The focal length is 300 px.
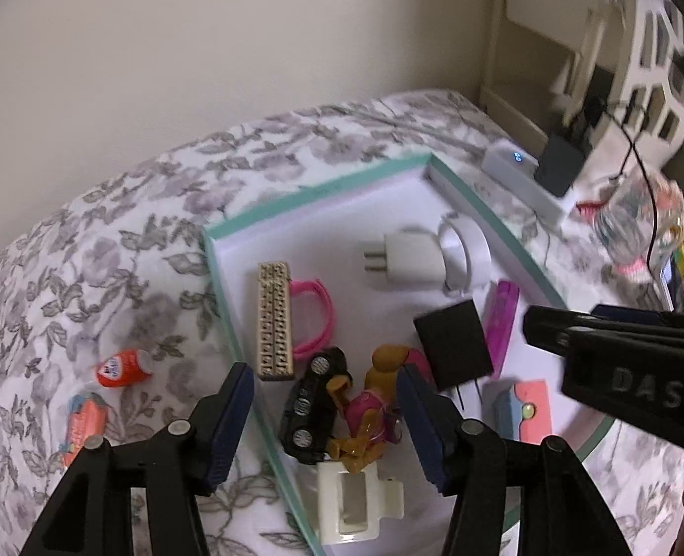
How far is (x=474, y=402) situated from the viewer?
182 mm

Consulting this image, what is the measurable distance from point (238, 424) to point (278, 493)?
0.113 m

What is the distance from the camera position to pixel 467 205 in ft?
0.855

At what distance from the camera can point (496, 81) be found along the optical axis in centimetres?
43.3

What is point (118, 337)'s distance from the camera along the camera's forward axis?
0.717ft

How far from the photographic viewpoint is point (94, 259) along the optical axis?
0.266 metres

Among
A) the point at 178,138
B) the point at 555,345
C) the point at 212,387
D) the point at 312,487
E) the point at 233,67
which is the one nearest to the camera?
the point at 555,345

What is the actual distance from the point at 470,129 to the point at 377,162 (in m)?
0.170

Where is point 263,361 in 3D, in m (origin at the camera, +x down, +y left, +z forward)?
(0.048, 0.045, 0.168)

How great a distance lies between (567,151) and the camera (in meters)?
0.207

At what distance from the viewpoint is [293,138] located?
35.0 centimetres

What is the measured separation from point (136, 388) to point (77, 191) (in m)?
0.393

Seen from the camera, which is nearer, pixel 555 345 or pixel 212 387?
pixel 555 345

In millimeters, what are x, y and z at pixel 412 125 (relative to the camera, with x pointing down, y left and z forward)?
(-199, -94, 354)

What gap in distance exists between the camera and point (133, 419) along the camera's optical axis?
0.180m

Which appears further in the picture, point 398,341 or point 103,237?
point 103,237

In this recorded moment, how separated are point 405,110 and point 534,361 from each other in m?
0.363
